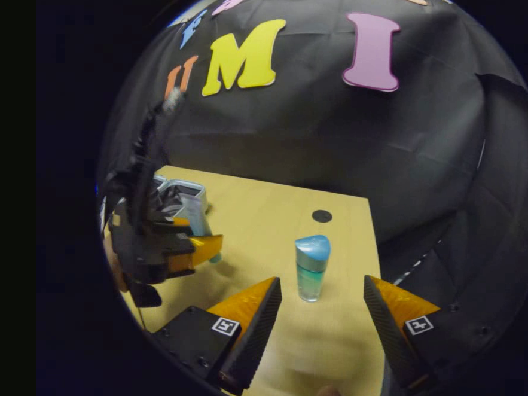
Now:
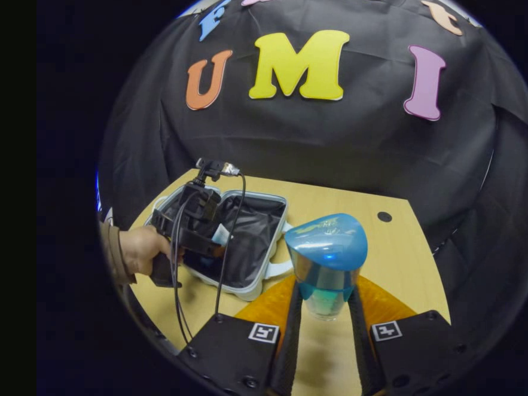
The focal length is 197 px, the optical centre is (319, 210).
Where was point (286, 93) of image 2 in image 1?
[227, 86]
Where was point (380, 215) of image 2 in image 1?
[316, 213]
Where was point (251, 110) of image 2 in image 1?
[203, 107]
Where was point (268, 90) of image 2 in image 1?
[215, 86]
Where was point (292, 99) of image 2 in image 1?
[232, 91]
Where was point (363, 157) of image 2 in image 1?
[302, 146]
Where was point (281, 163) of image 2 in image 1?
[223, 158]
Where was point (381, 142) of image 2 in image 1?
[320, 128]
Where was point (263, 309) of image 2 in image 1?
on the gripper
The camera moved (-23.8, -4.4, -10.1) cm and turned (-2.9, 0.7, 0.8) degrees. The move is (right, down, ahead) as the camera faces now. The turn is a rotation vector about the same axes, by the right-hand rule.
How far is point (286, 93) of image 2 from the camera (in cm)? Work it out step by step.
In image 1: (227, 86)
Lens distortion: too large to triangulate
Depth by eye ≈ 59.8 cm
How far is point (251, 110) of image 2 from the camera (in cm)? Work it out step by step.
In image 1: (203, 107)
Lens distortion: too large to triangulate
Depth by eye ≈ 65.3 cm
